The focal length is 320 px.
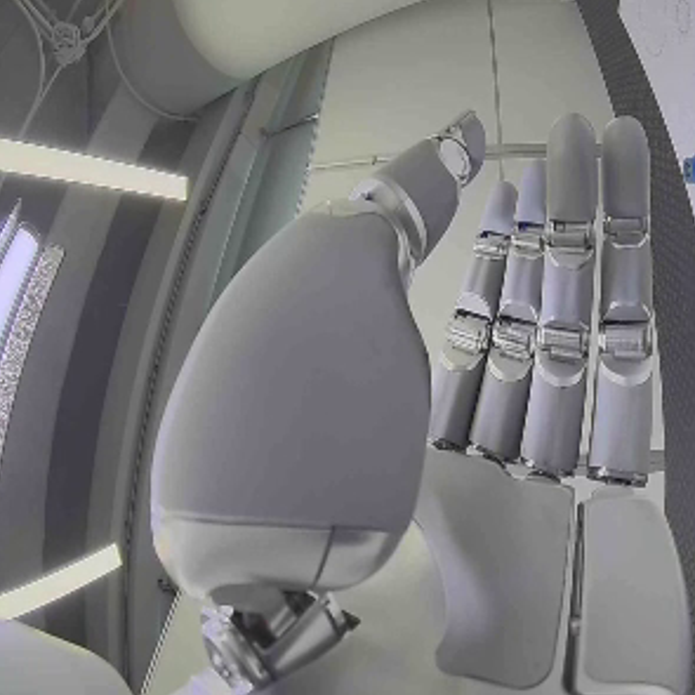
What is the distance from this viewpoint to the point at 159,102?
1648 millimetres

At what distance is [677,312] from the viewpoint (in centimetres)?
20.6

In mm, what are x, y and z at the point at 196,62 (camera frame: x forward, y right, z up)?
(1377, -887, 1173)

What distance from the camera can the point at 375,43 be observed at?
1.26 metres

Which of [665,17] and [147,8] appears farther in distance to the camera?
[147,8]

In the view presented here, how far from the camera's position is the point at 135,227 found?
187.4 centimetres

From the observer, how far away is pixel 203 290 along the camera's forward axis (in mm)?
1927

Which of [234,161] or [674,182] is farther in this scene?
[234,161]

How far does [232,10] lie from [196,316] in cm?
139.3

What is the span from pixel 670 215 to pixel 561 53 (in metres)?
1.14

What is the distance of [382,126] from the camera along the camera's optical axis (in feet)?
3.97

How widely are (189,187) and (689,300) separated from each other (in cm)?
186.1

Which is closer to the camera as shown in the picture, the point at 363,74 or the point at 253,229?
the point at 363,74

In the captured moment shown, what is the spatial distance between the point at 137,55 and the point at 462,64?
180.7 centimetres

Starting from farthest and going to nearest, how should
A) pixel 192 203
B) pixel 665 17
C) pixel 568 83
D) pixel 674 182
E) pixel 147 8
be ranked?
pixel 192 203
pixel 147 8
pixel 568 83
pixel 674 182
pixel 665 17

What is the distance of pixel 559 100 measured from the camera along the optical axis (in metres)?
0.84

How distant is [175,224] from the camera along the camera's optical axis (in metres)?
1.77

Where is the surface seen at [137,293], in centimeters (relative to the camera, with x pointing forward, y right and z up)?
(191.7, -139.8, 22.2)

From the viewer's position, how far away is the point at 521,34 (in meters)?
0.90

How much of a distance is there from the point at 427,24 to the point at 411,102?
377mm

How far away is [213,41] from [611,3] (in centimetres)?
171.8

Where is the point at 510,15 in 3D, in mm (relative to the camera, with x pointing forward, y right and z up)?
(927, 666, 1124)

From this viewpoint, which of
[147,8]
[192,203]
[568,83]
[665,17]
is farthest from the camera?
[192,203]
